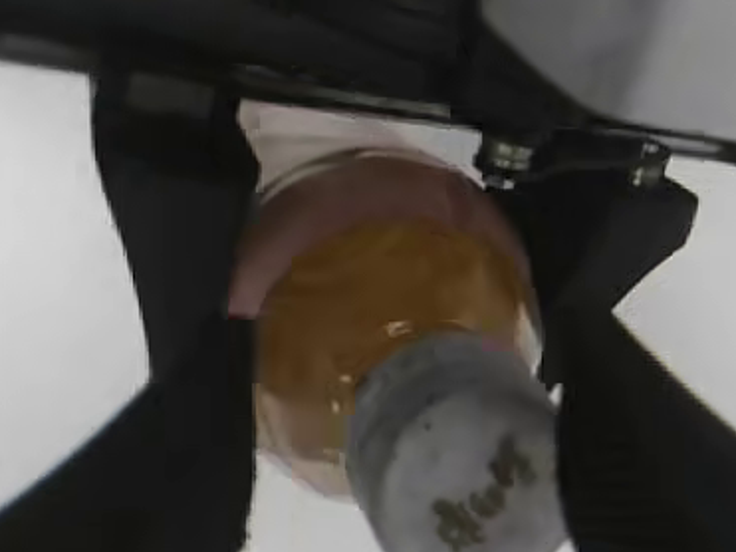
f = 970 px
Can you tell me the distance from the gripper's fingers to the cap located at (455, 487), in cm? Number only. 1.2
